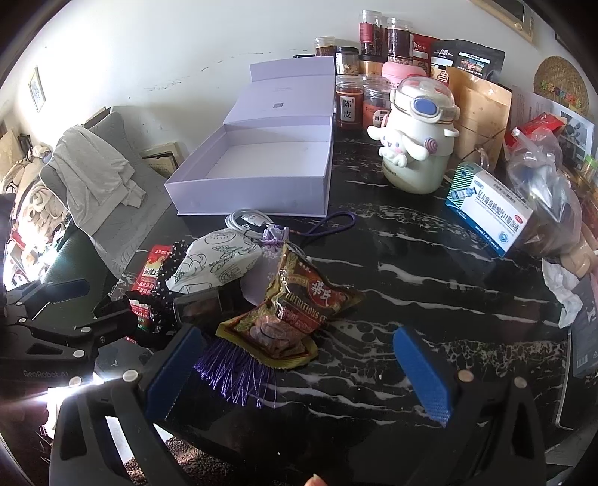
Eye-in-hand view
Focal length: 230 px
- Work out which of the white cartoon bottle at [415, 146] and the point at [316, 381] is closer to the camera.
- The point at [316, 381]
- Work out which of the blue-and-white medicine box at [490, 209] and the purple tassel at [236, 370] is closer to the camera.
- The purple tassel
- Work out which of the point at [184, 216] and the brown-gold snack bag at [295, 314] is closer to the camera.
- The brown-gold snack bag at [295, 314]
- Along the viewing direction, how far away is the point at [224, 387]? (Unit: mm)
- 168 mm
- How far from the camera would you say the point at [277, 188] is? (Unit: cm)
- 26.0 cm
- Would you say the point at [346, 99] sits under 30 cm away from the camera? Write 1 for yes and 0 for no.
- 0
